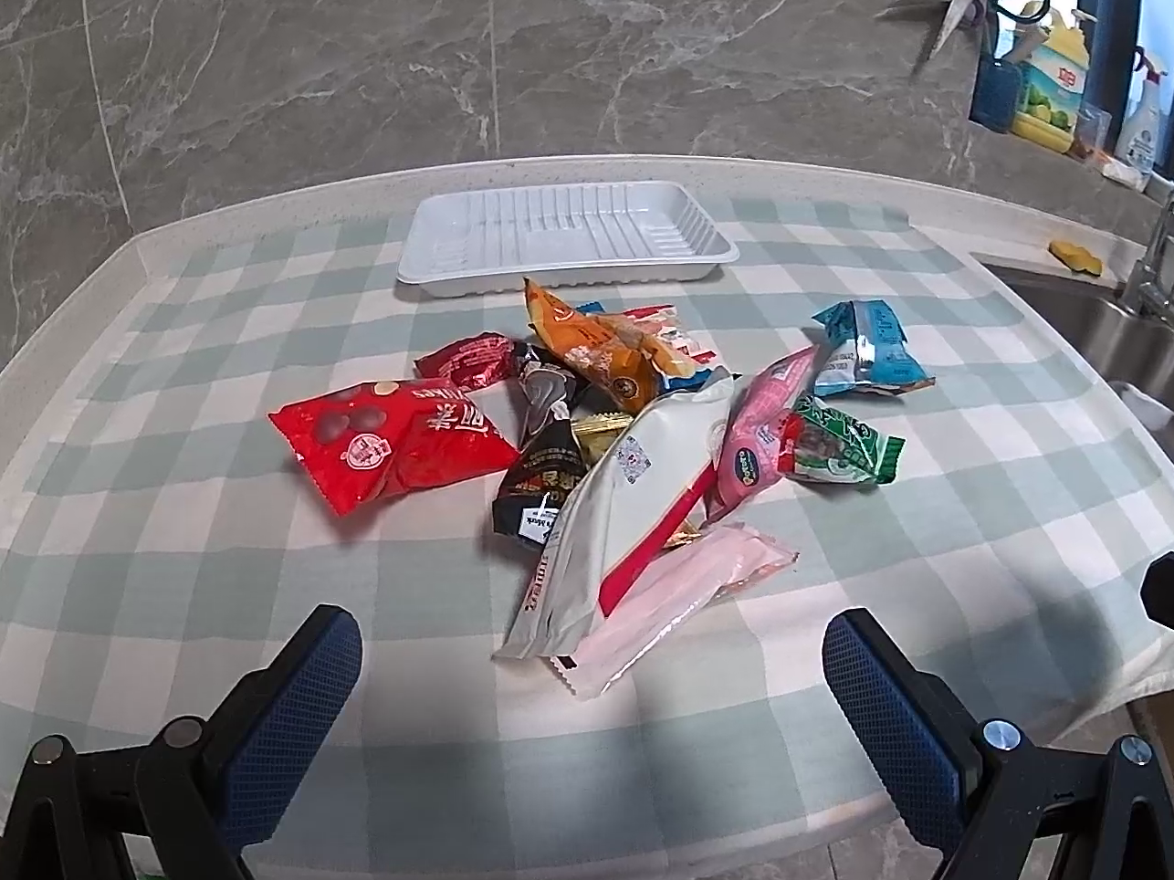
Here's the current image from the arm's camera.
Please tell me whether the orange snack packet located at (590, 347) or the red wrapper located at (387, 438) is farther from the camera. -> Farther: the orange snack packet
Tell me if the red wrapper located at (387, 438) would slide into a 2.7 inches opening without touching the sides. Yes or no? -> yes
Could you tell me how far apart the orange snack packet located at (590, 347) and the white tray located at (478, 240) really are? -> I'd say 11.0 inches.
